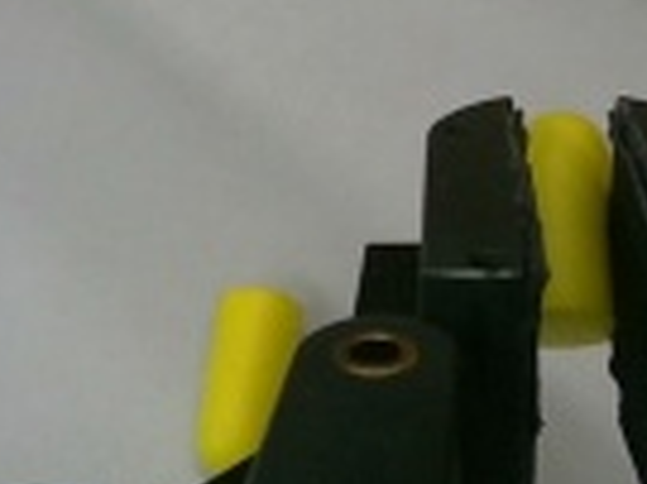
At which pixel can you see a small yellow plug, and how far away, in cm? (x=567, y=222), 9.3 cm
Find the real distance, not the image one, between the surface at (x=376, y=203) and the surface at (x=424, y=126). 1.6 cm
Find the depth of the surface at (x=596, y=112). 16.4 cm
